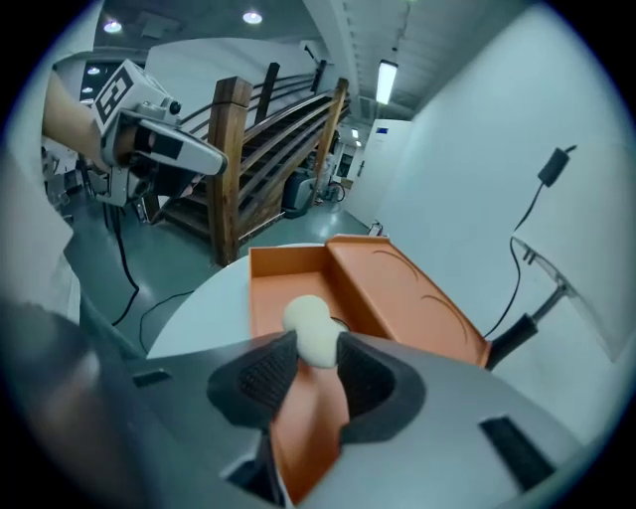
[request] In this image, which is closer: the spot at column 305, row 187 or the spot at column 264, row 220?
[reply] spot at column 264, row 220
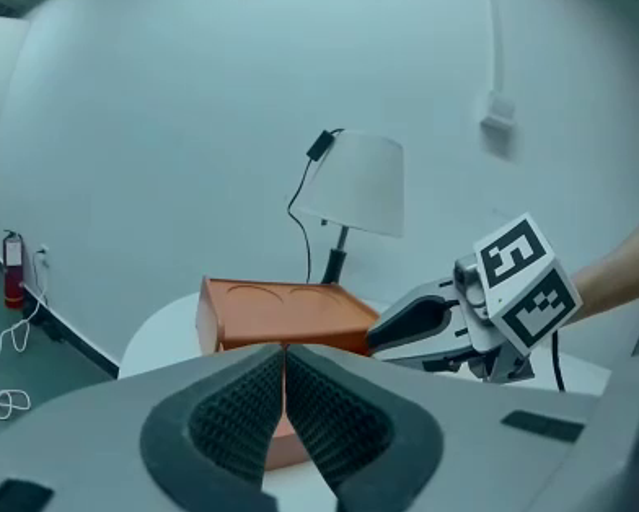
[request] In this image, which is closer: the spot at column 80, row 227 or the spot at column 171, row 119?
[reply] spot at column 171, row 119
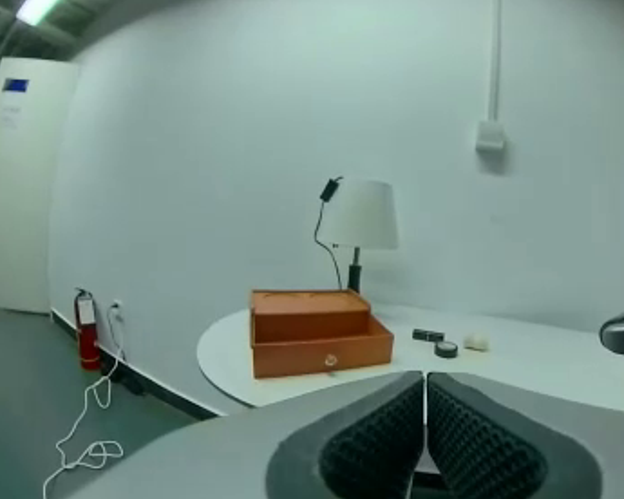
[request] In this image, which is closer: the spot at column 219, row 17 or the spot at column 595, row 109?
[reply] spot at column 595, row 109
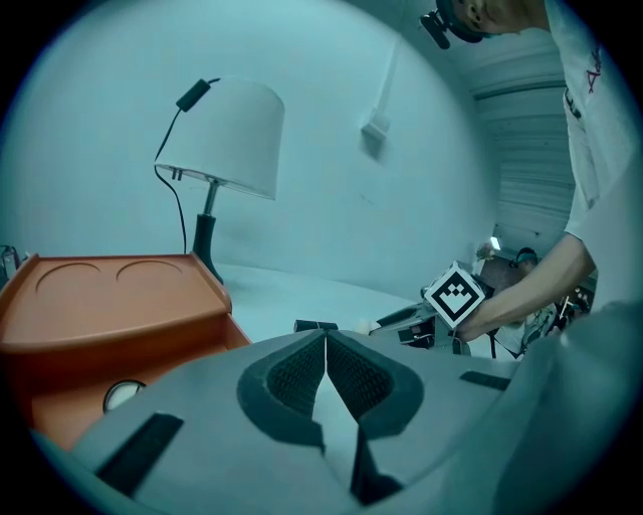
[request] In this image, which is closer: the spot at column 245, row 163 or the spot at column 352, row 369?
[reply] spot at column 352, row 369
